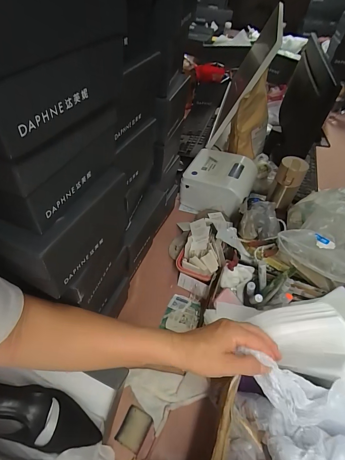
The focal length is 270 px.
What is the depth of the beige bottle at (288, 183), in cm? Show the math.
Opposite edges: (299, 157), (276, 208)
Physical size ≈ 14.3 cm
Apparent size = sqrt((299 - 276)^2 + (208 - 157)^2) = 56 px
Distance = focal length * physical size / apparent size = 270 * 14.3 / 56 = 68.9 cm
